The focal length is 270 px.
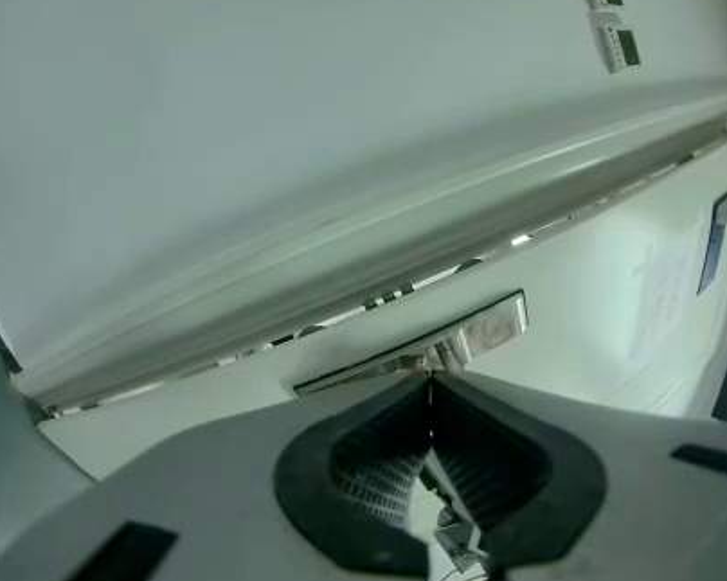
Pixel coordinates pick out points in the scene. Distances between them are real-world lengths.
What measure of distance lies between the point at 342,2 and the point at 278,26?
0.08 m

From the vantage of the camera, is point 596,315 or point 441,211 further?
point 596,315

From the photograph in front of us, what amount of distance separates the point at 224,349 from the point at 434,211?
0.33 meters

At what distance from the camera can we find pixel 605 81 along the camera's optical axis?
9.32 inches

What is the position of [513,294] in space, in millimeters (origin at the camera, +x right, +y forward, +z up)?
(208, 344, -11)

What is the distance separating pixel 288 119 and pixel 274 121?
0.054 feet

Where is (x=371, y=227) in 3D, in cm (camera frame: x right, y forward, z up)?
(0.8, 31.2, 7.3)

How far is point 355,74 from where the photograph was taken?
0.25m

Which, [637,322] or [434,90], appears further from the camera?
[637,322]

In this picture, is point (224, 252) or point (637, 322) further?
point (637, 322)

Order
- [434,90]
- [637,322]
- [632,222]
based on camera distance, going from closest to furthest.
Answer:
[434,90] < [632,222] < [637,322]

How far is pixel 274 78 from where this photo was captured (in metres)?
0.25

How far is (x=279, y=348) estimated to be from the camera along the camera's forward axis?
347 mm

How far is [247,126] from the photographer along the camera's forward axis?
271 mm

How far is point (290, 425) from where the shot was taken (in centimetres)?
7.9

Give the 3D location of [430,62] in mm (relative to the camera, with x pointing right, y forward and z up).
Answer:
(68, 243, 268)

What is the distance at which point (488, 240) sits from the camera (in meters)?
0.32

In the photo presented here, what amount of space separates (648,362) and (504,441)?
84.0 cm

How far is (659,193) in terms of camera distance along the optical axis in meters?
0.30

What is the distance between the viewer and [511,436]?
64 millimetres

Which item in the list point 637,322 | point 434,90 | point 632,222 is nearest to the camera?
point 434,90

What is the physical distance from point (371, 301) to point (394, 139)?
0.20 metres

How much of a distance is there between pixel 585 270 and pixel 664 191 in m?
0.27
